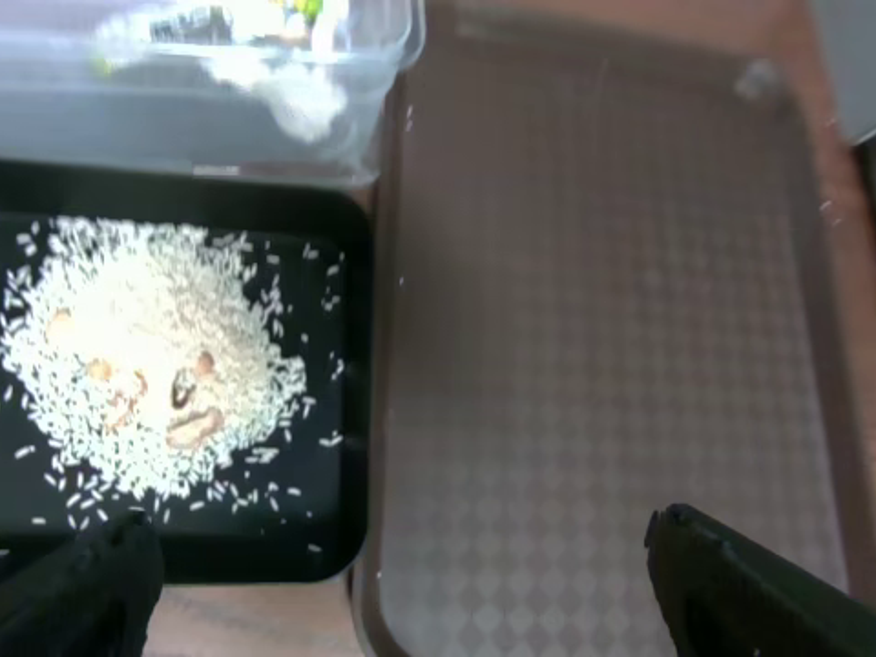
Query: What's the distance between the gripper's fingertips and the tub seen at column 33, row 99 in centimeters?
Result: 27.5
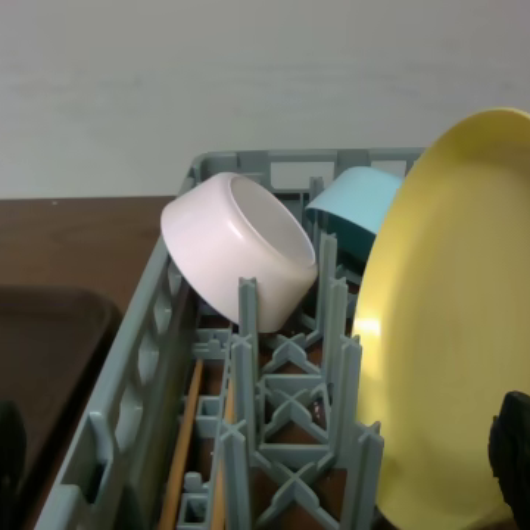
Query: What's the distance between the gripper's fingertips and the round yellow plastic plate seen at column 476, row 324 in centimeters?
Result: 16.7
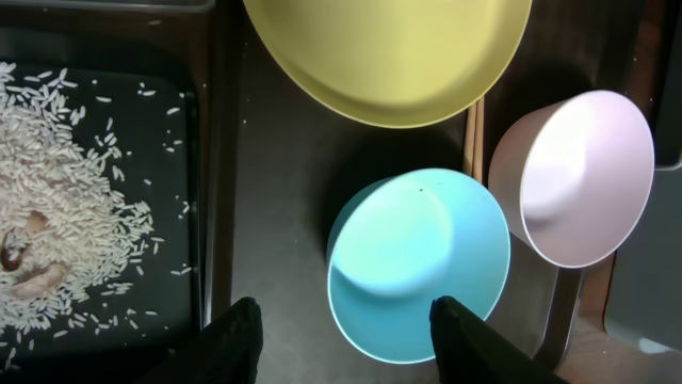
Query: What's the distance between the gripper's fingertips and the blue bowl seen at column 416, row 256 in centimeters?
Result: 16.6
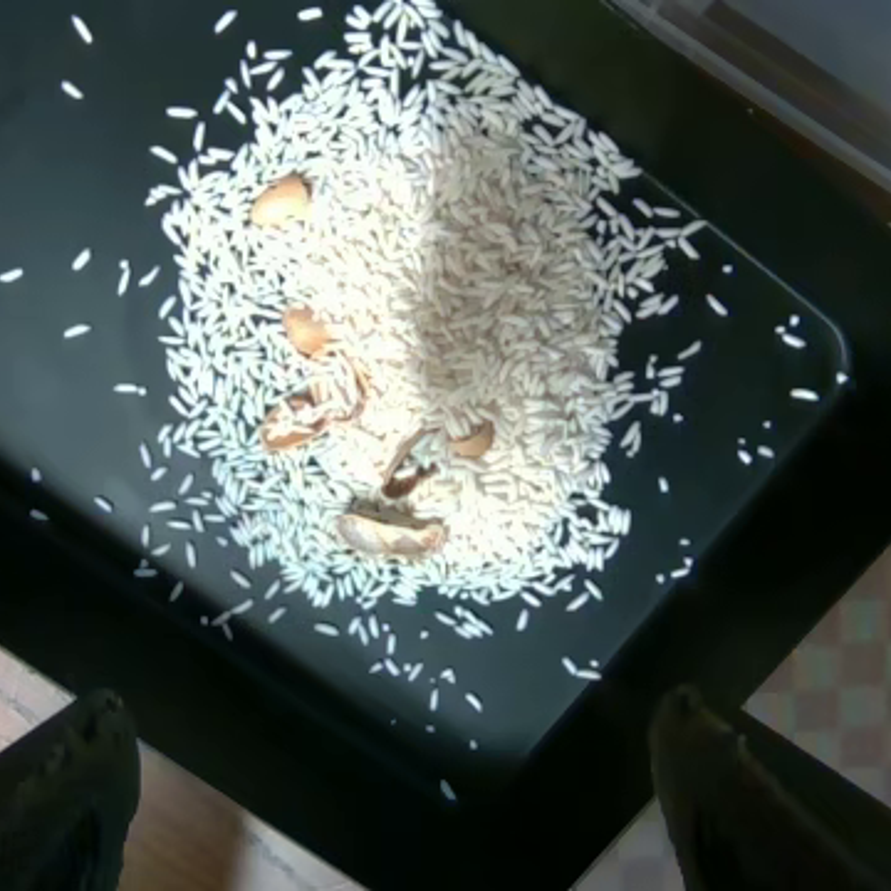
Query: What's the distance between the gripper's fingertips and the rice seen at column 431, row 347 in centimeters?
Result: 12.1
